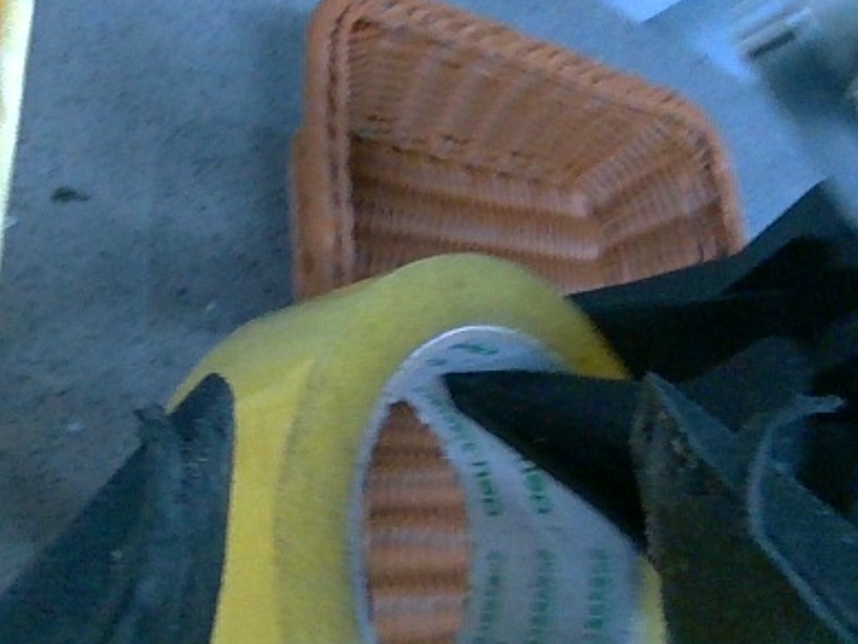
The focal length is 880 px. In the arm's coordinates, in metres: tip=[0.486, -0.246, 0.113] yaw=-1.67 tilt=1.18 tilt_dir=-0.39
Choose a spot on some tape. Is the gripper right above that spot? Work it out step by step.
Tape: at (301, 523)
Going straight down, the gripper lands at: (257, 484)
Gap right in the picture: about 0.008 m
Gap up in the picture: about -0.004 m
Picture right, in the arm's axes = (cos(yaw), sin(yaw)) = (cos(-1.67), sin(-1.67)) = (-0.099, -0.995)
Picture up, in the arm's axes = (-sin(yaw), cos(yaw)) = (0.995, -0.099)
Move = gap right * picture right + gap up * picture up = 0.008 * (-0.099, -0.995) + (-0.004) * (0.995, -0.099) = (-0.005, -0.008) m
Goal = tip + move = (0.486, -0.246) + (-0.005, -0.008) = (0.481, -0.254) m
Length of the move = sqrt((-0.005)^2 + (-0.008)^2) = 0.009 m
Lined up (within 0.02 m)? 0.009 < 0.02, so yes
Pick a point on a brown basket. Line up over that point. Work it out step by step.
Brown basket: at (519, 146)
Going straight down, the gripper lands at: (257, 484)
Gap right in the picture: about 0.195 m
Gap up in the picture: about 0.224 m
Picture right, in the arm's axes = (cos(yaw), sin(yaw)) = (cos(-1.67), sin(-1.67)) = (-0.099, -0.995)
Picture up, in the arm's axes = (-sin(yaw), cos(yaw)) = (0.995, -0.099)
Move = gap right * picture right + gap up * picture up = 0.195 * (-0.099, -0.995) + 0.224 * (0.995, -0.099) = (0.204, -0.216) m
Goal = tip + move = (0.486, -0.246) + (0.204, -0.216) = (0.690, -0.462) m
Length of the move = sqrt(0.204^2 + (-0.216)^2) = 0.297 m
Lined up before moving (within 0.02 m)? 0.297 >= 0.02, so no
